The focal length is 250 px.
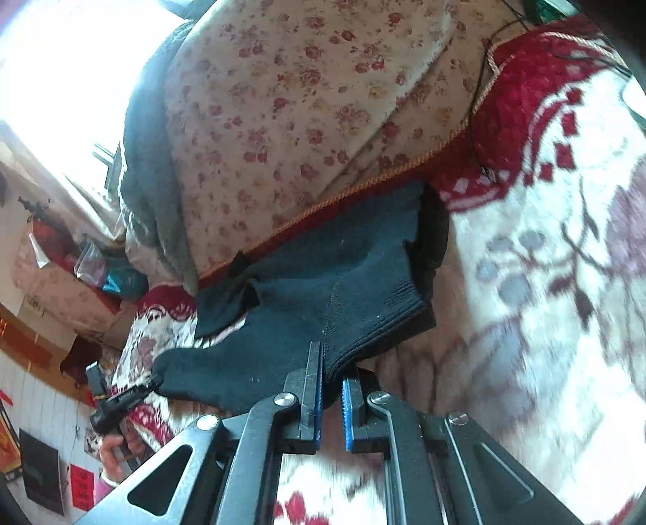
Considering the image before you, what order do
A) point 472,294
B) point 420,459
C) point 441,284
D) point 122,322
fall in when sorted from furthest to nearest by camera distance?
1. point 122,322
2. point 441,284
3. point 472,294
4. point 420,459

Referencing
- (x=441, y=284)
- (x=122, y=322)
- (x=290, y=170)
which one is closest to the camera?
(x=441, y=284)

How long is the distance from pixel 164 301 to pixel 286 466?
78.1cm

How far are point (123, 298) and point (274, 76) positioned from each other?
1.27 m

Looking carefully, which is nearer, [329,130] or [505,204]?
[505,204]

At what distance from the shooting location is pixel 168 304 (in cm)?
73.9

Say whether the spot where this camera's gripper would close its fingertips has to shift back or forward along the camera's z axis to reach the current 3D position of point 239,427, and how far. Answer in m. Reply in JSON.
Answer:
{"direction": "back", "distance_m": 0.062}

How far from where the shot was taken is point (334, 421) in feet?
0.60

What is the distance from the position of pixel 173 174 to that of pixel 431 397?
0.68 m

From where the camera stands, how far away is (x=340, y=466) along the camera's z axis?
0.15 metres

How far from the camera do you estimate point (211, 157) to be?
0.44m

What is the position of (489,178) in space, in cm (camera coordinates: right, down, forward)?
(18.3, -12.0, 21.4)

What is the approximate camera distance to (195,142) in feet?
1.41

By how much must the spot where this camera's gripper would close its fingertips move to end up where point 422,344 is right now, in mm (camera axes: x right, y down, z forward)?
(72, 7, 45)

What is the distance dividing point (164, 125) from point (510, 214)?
0.69 metres

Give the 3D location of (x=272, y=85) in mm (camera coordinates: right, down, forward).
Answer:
(-93, -352, 325)

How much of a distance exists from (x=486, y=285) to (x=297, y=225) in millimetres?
342

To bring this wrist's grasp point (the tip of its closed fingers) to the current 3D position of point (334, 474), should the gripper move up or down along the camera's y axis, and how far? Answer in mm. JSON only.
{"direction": "down", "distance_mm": 109}

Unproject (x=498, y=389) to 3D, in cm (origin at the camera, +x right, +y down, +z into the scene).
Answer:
(10.8, 6.4, 11.7)

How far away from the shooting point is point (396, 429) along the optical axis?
6.2cm

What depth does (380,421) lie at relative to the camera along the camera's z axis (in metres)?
0.07

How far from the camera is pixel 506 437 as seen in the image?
97 mm

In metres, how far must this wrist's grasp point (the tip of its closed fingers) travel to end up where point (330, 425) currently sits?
0.09

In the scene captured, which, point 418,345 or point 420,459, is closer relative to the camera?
point 420,459

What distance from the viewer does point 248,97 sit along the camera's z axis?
1.137 ft

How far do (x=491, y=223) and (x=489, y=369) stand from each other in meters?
0.14

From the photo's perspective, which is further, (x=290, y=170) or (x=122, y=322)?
(x=122, y=322)
